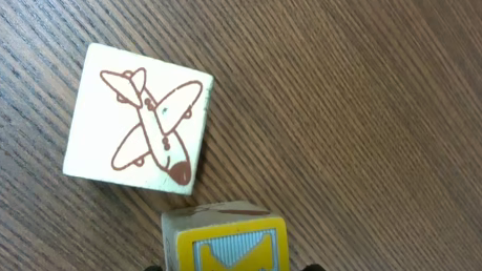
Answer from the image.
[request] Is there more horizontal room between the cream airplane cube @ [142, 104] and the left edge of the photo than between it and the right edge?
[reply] no
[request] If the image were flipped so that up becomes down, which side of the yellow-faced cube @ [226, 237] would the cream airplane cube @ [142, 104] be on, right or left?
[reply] left
